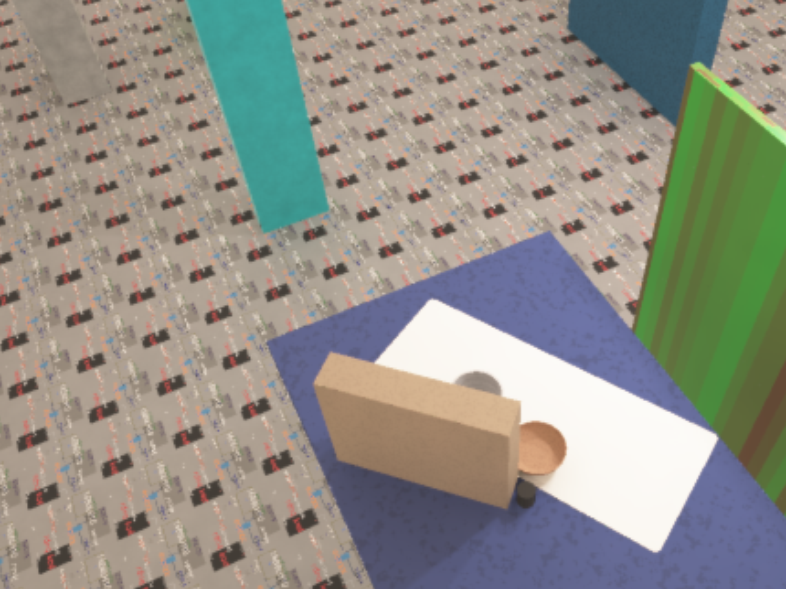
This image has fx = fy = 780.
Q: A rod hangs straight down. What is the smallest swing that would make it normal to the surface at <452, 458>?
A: about 90°
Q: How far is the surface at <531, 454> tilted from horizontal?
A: about 1°
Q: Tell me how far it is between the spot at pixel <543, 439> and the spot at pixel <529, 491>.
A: about 10cm
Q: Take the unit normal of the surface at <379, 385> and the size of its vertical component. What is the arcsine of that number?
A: about 90°
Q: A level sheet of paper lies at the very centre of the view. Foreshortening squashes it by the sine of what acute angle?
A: about 48°
